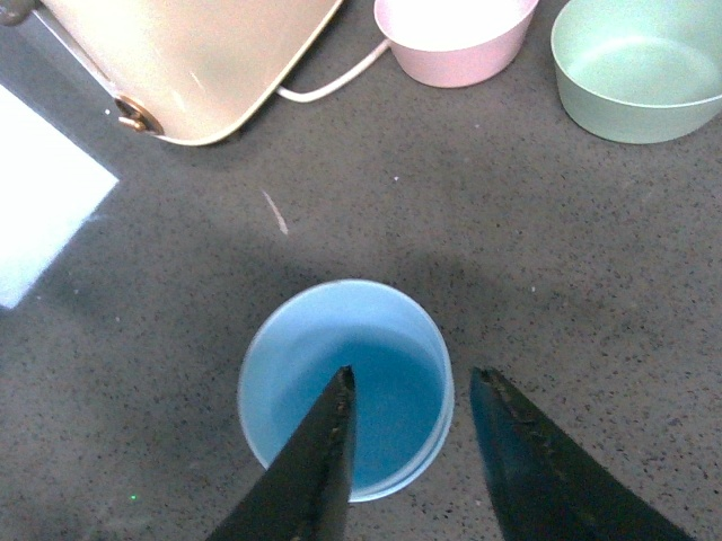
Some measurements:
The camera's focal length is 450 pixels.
[request] Distance of the surface at [683, 337] from camera < 60 centimeters?
[reply] Yep
[request] What's the camera-distance offset of the surface at [577, 112] beyond the surface at [580, 504] (cm)?
[reply] 22.3
[request] Distance of the surface at [208, 147] from the lens (cm)?
[reply] 37.4
[request] What's the camera's distance to the surface at [164, 173] (cm)?
[reply] 37.4
[request] Find the depth of the surface at [302, 269]. I need it in cm.
[reply] 30.2
[request] How far is the surface at [302, 269] from the surface at [164, 173] (cm)?
[reply] 16.7
[request] What is the direct line distance between the surface at [683, 337] and the surface at [208, 147] (cm)?
[reply] 35.7
[request] the surface at [395, 278] further than 10 centimeters from cam
[reply] Yep
